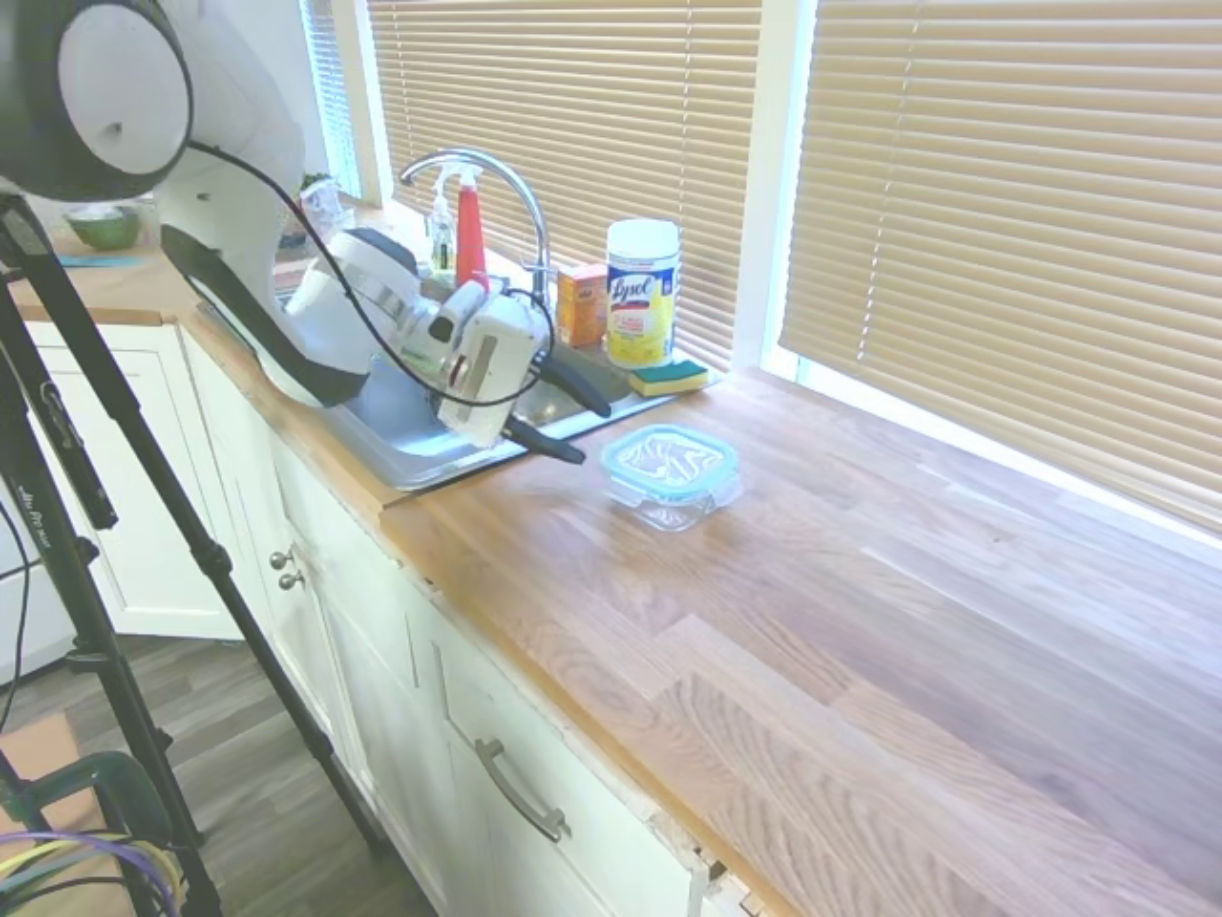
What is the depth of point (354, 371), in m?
0.71
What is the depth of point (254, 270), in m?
0.57
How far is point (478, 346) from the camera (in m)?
0.79
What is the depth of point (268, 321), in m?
0.61
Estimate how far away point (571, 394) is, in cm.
80.1
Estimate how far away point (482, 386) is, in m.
0.83
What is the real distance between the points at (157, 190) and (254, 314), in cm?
11.2
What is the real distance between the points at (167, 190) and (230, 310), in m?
0.10
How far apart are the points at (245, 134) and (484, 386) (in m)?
0.37
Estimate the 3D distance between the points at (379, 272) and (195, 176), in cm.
21.8
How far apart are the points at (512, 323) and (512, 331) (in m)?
0.008
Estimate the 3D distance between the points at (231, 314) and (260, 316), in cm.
2.1
